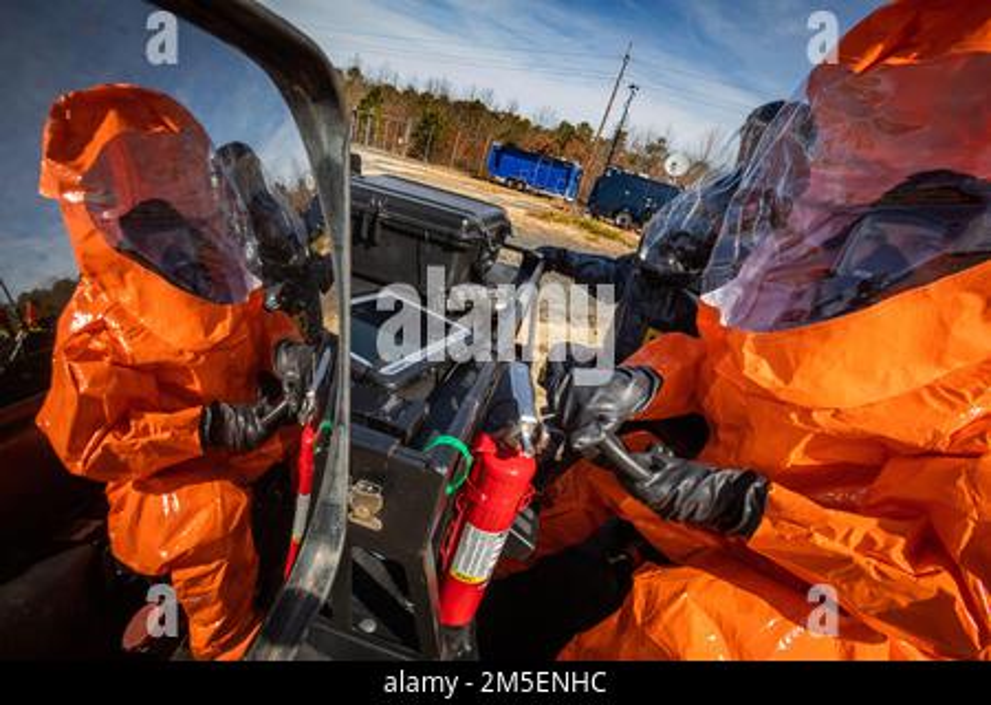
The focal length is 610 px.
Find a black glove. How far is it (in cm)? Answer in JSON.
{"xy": [701, 494], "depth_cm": 97.5}
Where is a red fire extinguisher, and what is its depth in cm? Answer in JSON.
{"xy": [483, 525], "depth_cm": 93.2}
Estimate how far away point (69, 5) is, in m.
0.377
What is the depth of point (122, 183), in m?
0.429
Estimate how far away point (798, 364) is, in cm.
84.2
